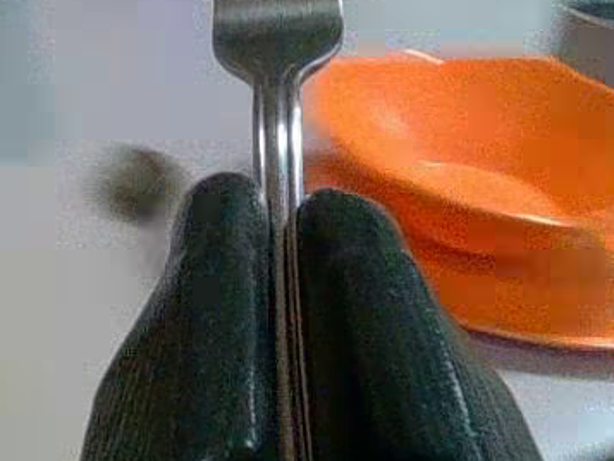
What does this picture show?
Two black gripper fingers are holding a metal fork, with orange dishes on a pale surface behind it.

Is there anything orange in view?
Yes, there is.

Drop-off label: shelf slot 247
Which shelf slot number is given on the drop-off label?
Slot 247

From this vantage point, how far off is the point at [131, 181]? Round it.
about 37 cm

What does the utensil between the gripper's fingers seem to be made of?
Shiny metal

